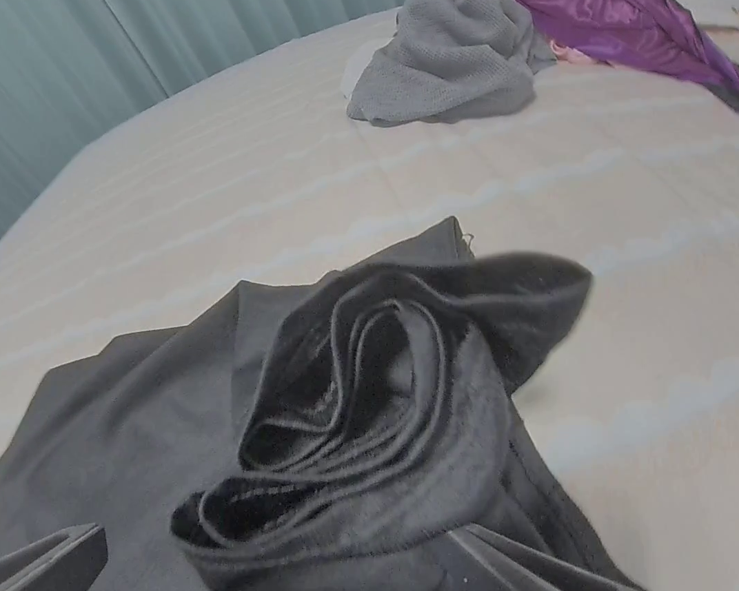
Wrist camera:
Query: For the point at <29, 309> and the point at <460, 211>, which is farther from the camera?
Result: The point at <29, 309>.
Query: Depth reading at the point at <53, 167>?
Result: Around 51.5 in.
Query: Distance of the point at <39, 77> from the lens?
Result: Around 40.1 in.
Query: How far off is the point at <61, 268> from whoever took this picture?
Result: Around 13.1 in.
Query: How far is the point at <100, 512> from me, looking through this camera?
Result: Around 4.2 in.
Query: What's the z-distance of the point at <9, 68> from the camera?
Result: Around 36.8 in.
Query: Q: distance between the point at <460, 211> and the point at <29, 309>?
Result: Around 17.5 in.
